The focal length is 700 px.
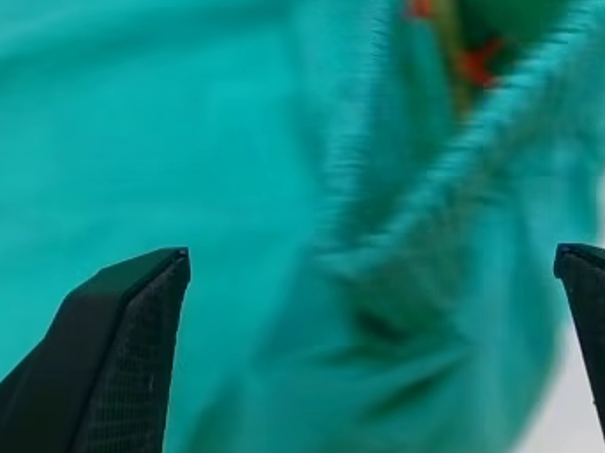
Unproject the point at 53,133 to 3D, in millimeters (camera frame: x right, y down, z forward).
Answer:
(-78, -29, 217)

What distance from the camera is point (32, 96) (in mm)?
218

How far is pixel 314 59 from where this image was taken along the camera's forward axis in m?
0.241

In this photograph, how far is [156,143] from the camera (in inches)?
8.87

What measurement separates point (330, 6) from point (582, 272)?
0.566ft

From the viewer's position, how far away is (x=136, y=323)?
0.255 ft

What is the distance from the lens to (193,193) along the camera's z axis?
0.223m

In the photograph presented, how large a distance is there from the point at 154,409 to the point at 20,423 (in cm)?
2.2

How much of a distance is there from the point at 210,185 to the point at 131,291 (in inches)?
5.71

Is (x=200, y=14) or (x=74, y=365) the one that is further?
(x=200, y=14)

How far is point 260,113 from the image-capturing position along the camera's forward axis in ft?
0.767

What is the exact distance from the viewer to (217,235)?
0.219 metres

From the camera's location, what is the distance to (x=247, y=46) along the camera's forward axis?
0.241m

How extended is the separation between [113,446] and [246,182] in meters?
0.160

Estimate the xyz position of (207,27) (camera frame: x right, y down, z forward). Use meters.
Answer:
(-0.033, -0.069, 0.239)

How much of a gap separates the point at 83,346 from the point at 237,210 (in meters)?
0.152

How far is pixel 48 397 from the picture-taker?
0.066 m

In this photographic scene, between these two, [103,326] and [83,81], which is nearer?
[103,326]

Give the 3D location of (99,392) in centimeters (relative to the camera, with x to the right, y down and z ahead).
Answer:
(-1.9, 1.6, 6.7)
